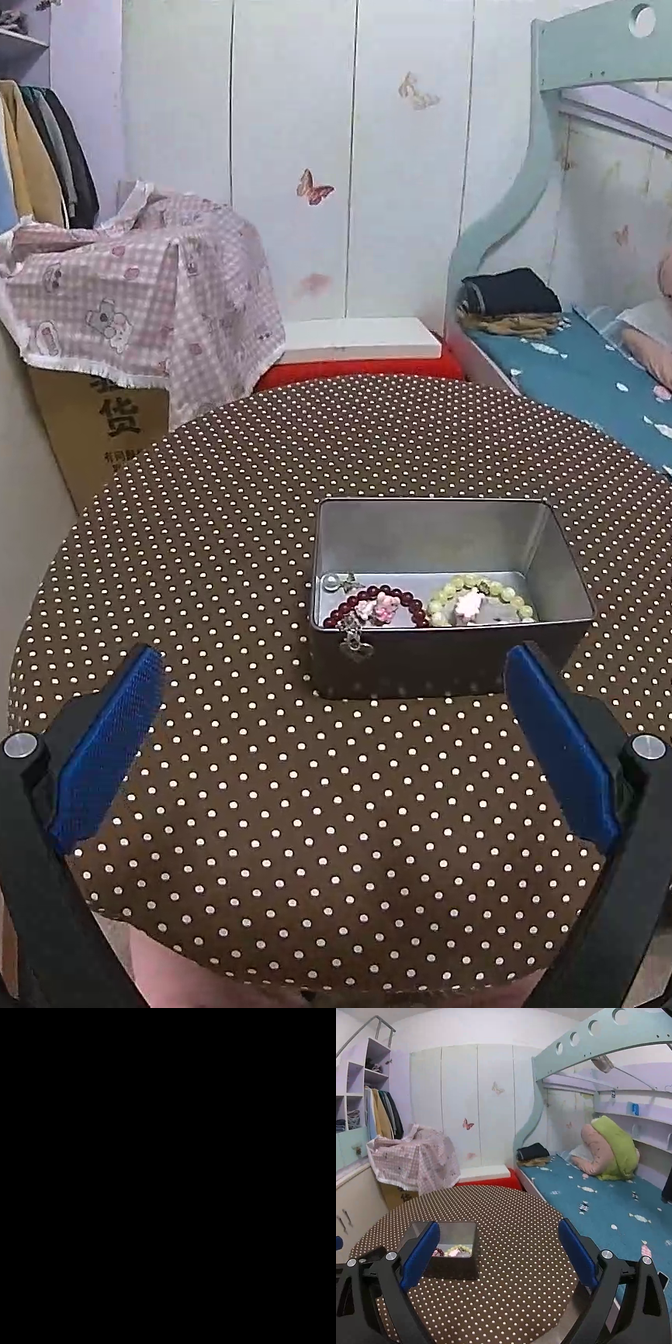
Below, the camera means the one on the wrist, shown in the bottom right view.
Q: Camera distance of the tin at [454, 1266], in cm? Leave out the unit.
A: 22.2
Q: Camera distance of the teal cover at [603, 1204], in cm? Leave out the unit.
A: 91.2
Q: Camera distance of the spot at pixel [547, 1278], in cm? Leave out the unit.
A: 23.5
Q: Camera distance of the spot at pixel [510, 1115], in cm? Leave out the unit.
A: 170.0
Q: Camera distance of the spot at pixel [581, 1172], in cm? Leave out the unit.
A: 144.7
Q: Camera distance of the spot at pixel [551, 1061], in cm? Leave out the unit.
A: 111.9
